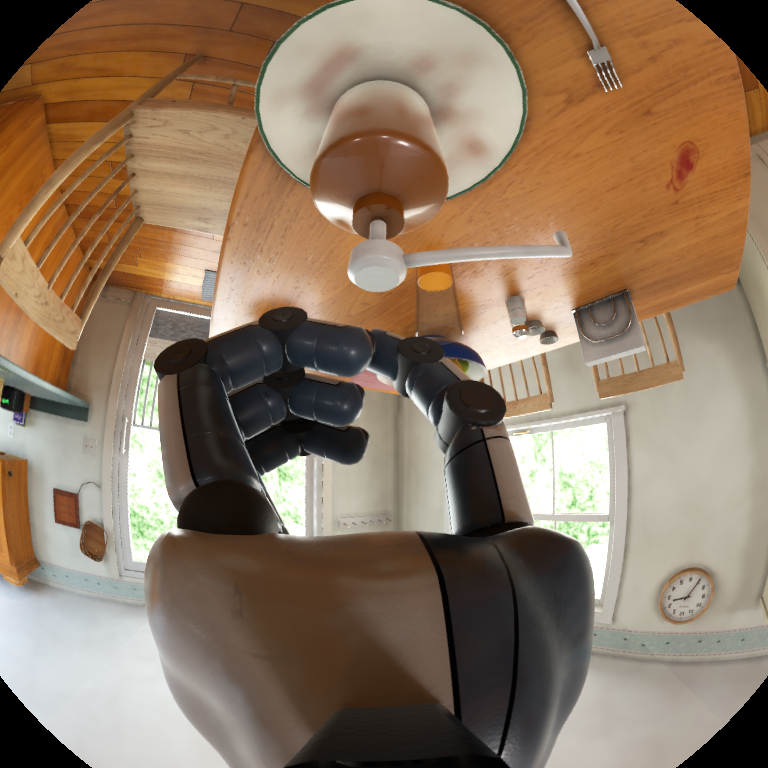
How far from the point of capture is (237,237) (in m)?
0.365

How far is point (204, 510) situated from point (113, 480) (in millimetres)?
2238

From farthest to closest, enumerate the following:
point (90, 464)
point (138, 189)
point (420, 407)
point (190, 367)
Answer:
point (90, 464)
point (138, 189)
point (420, 407)
point (190, 367)

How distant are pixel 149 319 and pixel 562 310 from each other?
2.399 m

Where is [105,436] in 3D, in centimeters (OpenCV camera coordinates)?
(-184.5, 34.8, 127.4)

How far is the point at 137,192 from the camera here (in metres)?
0.451

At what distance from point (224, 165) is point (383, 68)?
54.6 centimetres

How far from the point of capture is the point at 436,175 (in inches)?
5.76

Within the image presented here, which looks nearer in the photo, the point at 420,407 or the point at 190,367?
the point at 190,367

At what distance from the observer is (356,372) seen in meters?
0.085

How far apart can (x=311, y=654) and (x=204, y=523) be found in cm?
2.6

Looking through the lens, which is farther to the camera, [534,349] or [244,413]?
[534,349]

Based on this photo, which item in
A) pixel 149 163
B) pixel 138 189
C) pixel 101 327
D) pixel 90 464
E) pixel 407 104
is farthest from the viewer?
pixel 101 327

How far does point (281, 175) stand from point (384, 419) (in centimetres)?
240.1

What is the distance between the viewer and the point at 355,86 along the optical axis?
0.516 feet

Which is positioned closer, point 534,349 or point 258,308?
point 258,308

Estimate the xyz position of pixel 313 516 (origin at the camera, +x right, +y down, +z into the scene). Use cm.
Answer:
(-55.8, 104.9, 209.4)

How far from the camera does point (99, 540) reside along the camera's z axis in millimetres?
1063

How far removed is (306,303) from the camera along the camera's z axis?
0.573m

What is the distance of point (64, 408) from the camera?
1.098m

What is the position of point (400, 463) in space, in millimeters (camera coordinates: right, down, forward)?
(148, 715, 2547)

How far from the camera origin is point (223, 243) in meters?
0.376

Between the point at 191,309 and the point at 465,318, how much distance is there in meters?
2.076
